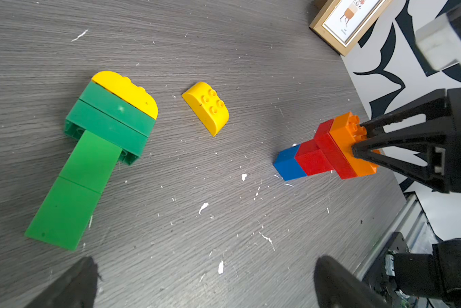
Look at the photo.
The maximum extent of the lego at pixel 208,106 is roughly 2.3 inches.
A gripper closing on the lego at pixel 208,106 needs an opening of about 1.4 inches.
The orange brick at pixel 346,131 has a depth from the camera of 9.8 inches.
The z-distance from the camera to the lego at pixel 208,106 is 10.8 inches.
